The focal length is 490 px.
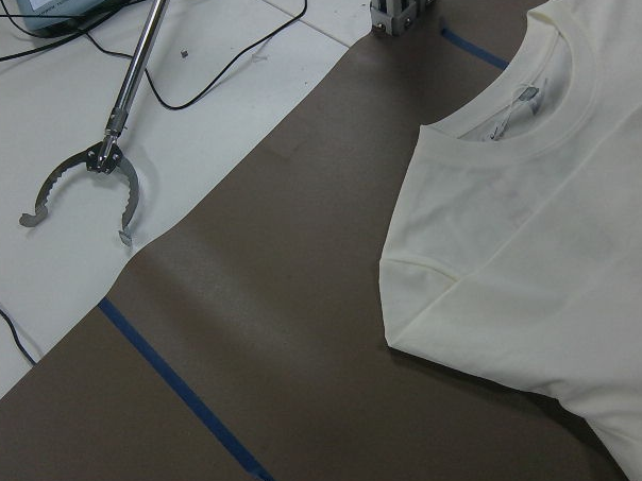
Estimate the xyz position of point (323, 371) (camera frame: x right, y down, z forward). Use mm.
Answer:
(2, 98, 369)

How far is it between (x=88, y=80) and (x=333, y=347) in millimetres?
552

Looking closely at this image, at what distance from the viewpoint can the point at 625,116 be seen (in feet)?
1.342

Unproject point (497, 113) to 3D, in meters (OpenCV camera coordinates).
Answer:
(0.155, -0.111, 0.431)

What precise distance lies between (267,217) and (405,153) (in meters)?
0.133

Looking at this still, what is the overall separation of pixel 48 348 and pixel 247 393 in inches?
11.25

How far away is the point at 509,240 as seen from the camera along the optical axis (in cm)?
38.3

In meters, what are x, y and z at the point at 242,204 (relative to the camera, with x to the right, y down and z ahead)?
(-0.070, -0.032, 0.441)

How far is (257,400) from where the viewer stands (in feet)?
1.209

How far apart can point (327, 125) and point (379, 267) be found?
150 millimetres

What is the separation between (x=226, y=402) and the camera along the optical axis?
1.221 ft

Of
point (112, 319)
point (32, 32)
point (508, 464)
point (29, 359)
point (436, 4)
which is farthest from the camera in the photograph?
point (32, 32)

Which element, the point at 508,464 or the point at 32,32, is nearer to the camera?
the point at 508,464

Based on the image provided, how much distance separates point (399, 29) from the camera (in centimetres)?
47.7

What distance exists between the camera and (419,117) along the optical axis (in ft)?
1.463

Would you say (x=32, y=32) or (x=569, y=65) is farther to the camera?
(x=32, y=32)

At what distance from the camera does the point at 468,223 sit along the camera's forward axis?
39.6 cm

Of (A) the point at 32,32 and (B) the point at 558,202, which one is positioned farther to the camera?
(A) the point at 32,32

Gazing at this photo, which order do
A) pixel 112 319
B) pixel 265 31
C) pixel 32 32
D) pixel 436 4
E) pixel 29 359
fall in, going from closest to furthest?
pixel 112 319 < pixel 436 4 < pixel 29 359 < pixel 265 31 < pixel 32 32

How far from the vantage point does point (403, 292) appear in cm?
38.0

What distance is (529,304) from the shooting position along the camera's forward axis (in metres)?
0.361

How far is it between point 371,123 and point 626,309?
0.253 m

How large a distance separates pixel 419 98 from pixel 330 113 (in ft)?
0.273
